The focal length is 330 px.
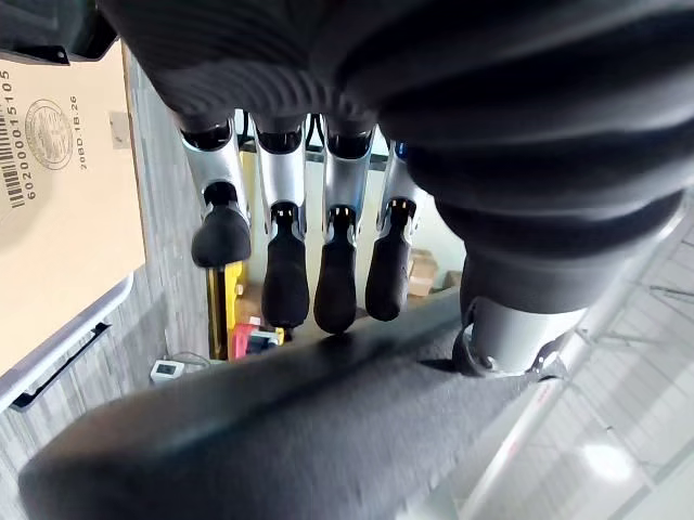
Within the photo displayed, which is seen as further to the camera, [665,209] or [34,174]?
[34,174]

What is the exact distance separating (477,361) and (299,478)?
0.07 metres

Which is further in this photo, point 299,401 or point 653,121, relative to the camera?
point 299,401

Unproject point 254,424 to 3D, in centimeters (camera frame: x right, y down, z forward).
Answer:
(-2.3, 3.7, 8.1)

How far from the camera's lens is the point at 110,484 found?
61 mm

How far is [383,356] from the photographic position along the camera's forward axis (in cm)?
11.8

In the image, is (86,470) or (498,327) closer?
(86,470)

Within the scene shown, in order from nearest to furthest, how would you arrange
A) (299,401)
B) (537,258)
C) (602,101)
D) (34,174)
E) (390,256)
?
(602,101) → (537,258) → (299,401) → (390,256) → (34,174)

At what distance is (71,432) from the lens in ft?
0.22

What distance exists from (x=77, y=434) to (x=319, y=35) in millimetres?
88

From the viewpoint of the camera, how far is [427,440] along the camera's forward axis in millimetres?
110

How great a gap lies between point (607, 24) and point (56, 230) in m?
0.46

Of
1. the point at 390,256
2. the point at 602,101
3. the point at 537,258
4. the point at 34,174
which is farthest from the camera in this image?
the point at 34,174

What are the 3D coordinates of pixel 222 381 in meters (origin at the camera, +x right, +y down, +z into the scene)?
(-0.034, 0.030, 0.089)

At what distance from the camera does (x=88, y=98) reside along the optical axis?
36.4 centimetres

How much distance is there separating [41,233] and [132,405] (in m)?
0.37

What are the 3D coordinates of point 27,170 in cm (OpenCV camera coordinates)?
(-29.4, -9.4, 30.3)

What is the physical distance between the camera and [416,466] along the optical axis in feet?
0.34

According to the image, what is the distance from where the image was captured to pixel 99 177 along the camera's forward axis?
402mm

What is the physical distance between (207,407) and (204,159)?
0.279 feet

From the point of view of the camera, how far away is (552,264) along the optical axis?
6.2cm

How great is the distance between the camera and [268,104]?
0.263 ft

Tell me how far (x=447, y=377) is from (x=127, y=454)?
10.1 centimetres
